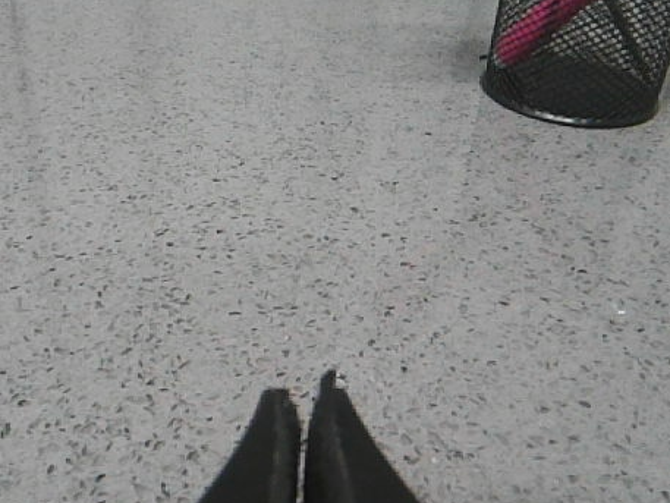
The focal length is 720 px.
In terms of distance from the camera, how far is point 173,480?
0.16 metres

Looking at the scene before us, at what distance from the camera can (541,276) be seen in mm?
232

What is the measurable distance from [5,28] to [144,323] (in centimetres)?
26.3

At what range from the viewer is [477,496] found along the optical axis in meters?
0.16

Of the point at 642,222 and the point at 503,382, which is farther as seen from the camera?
the point at 642,222

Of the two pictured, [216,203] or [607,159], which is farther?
[607,159]

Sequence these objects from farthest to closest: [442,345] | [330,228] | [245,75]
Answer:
[245,75], [330,228], [442,345]

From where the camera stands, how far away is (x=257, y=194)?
0.26m

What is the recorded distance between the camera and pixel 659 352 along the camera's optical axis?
0.21 metres

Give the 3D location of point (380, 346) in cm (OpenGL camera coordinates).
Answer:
(1.2, -2.6, -20.0)

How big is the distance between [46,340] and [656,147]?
0.25 meters

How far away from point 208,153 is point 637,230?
0.525 ft

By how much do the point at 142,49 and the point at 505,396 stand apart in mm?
273

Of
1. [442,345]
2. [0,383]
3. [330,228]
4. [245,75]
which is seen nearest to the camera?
[0,383]

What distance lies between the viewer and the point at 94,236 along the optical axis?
0.764 feet

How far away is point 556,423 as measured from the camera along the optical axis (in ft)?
0.60

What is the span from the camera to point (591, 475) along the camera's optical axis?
171 millimetres

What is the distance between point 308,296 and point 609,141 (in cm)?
16.8

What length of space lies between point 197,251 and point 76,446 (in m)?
0.08

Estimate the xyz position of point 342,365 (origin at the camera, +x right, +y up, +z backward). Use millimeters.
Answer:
(2, -31, -194)

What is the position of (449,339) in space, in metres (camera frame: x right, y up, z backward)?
(0.032, -0.025, -0.205)

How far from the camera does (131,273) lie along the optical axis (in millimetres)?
219

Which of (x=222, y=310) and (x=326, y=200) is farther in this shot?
(x=326, y=200)
